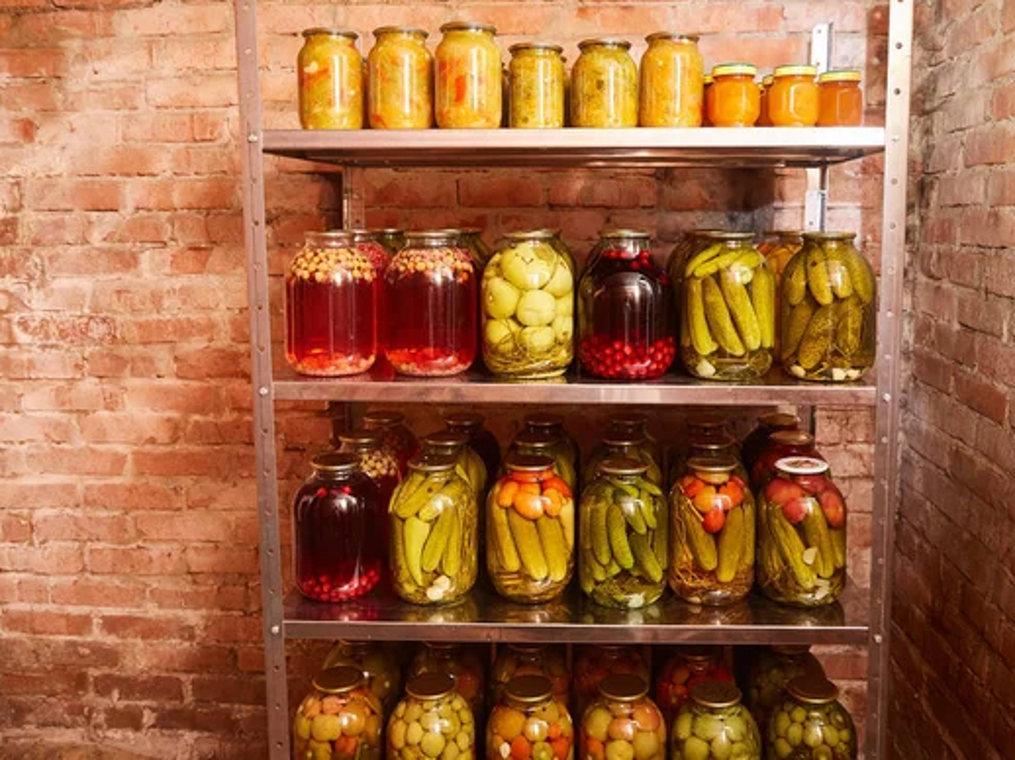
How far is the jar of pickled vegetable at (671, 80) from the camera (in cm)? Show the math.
Edges: (671, 32), (671, 128)
Real size ≈ 14.7 cm
Size in pixels = 128 - 32 = 96 px
Focal length ≈ 1080 px
Distance from the camera = focal length * real size / size in pixels = 1080 * 14.7 / 96 = 165.4 cm
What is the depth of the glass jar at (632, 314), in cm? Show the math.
Edges: (626, 228), (626, 381)
Real size ≈ 24.2 cm
Size in pixels = 381 - 228 = 153 px
Distance from the camera = focal length * real size / size in pixels = 1080 * 24.2 / 153 = 170.8 cm
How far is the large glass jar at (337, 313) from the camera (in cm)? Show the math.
Edges: (331, 230), (331, 377)
Real size ≈ 23.2 cm
Size in pixels = 377 - 230 = 147 px
Distance from the camera = focal length * real size / size in pixels = 1080 * 23.2 / 147 = 170.4 cm
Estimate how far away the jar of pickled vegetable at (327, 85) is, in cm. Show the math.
Edges: (331, 28), (331, 130)
Real size ≈ 15.6 cm
Size in pixels = 130 - 28 = 102 px
Distance from the camera = focal length * real size / size in pixels = 1080 * 15.6 / 102 = 165.2 cm
